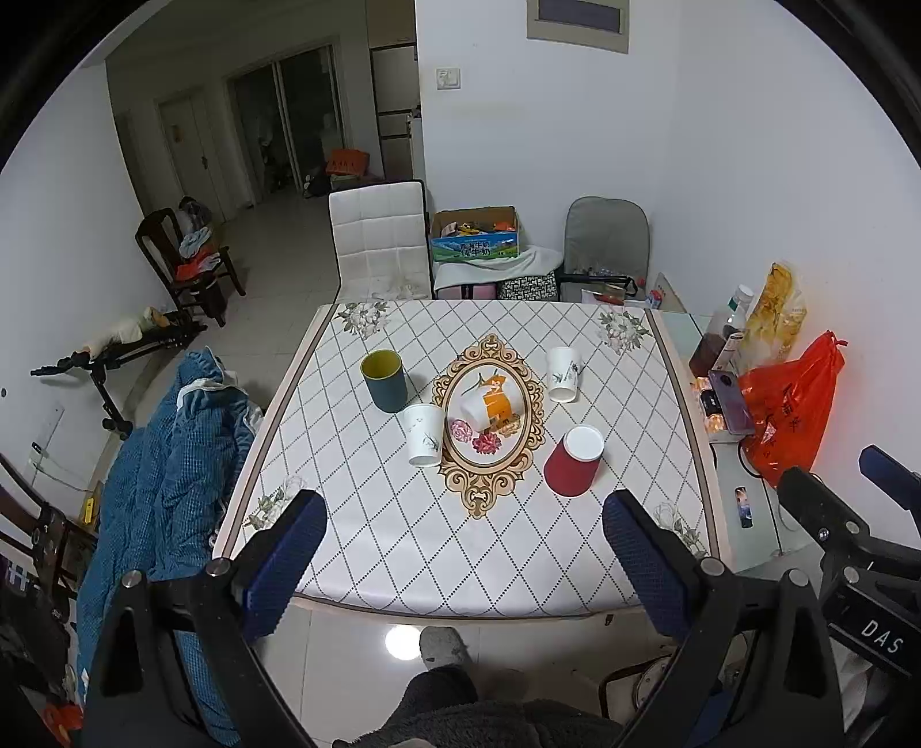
check: width of the dark teal cup at (381, 367) < 10 centimeters? Yes or no?

Yes.

The blue cloth at (174, 473) or the dark teal cup at (381, 367): which one is nearer the camera?

The dark teal cup.

Give the 3D distance separating the dark teal cup at (381, 367) and the white paper cup at (423, 422). Give it in cm. No need to be exact.

13 centimeters.

how big is the dark teal cup at (381, 367) lengthwise
Give it in cm. No need to be exact.

12 centimeters.

